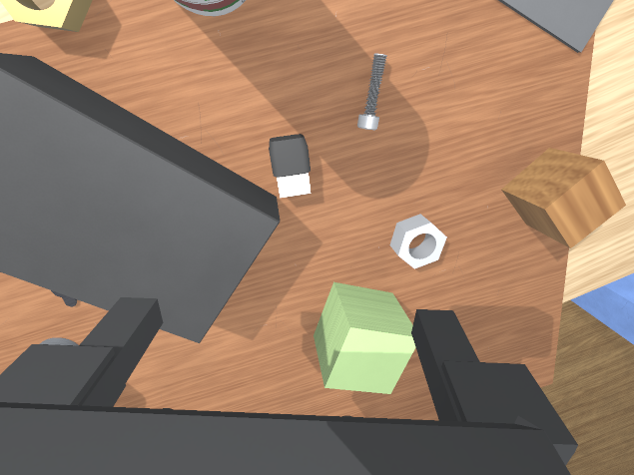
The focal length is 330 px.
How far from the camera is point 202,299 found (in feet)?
0.64

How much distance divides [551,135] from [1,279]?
0.38 m

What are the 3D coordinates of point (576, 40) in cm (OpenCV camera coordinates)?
(16.0, -12.2, 20.5)

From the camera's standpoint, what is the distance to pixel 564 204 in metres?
0.21

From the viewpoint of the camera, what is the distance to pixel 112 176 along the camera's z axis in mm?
157

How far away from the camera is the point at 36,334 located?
23.6cm

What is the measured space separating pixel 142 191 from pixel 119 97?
6.3 cm

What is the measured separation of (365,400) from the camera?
1.057 ft

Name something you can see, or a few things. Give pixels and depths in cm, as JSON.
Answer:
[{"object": "plug", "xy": [291, 164], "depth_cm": 19.6}, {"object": "box", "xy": [117, 203], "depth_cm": 16.3}, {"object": "bolt", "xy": [372, 94], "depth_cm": 19.5}, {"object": "block", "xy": [362, 339], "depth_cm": 21.6}, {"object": "nut", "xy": [422, 249], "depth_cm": 24.9}]

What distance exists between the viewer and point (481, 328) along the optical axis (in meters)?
0.30

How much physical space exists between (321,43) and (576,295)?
31.1 centimetres

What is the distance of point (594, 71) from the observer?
0.22 meters

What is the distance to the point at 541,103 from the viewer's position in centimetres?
22.2

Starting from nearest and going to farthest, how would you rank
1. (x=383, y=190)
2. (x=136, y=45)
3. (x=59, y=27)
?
(x=59, y=27)
(x=136, y=45)
(x=383, y=190)

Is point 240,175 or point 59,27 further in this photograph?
point 240,175

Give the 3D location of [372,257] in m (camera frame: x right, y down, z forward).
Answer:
(0.043, 0.016, 0.253)

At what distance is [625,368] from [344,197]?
264.3cm

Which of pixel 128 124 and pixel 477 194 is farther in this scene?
pixel 477 194
